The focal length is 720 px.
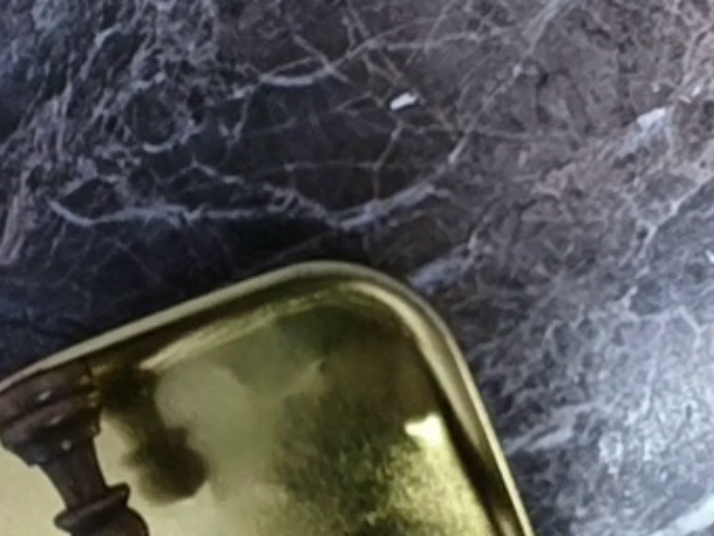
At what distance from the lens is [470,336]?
0.093m

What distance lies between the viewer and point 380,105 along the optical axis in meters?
0.089

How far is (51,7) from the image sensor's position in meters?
0.090

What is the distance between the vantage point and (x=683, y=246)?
0.290 feet

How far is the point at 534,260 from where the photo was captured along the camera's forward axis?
9.1 cm

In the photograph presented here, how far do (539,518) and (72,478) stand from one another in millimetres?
65

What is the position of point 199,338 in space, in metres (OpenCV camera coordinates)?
(-0.021, 0.009, 0.094)

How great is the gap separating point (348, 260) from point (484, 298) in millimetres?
18

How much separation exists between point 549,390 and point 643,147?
35mm

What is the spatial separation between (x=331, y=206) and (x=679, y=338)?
0.050 m

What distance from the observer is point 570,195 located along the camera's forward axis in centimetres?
8.9

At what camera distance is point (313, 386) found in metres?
0.094

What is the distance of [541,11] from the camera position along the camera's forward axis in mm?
85

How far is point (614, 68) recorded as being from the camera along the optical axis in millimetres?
85

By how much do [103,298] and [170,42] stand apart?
36 mm

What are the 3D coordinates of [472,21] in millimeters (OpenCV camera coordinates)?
(14, -31, 86)

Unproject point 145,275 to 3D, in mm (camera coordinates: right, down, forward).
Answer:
(-29, 1, 96)
